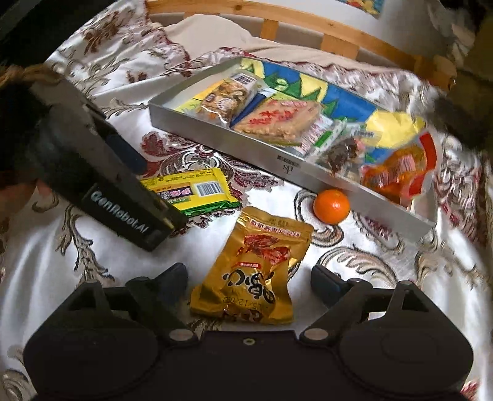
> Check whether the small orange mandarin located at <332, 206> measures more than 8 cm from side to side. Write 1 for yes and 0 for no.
0
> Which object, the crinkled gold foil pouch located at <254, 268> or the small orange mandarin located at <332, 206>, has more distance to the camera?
The small orange mandarin.
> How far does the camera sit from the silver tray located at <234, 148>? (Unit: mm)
About 234 mm.
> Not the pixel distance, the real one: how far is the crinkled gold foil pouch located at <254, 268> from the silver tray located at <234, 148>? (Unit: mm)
About 140 mm.
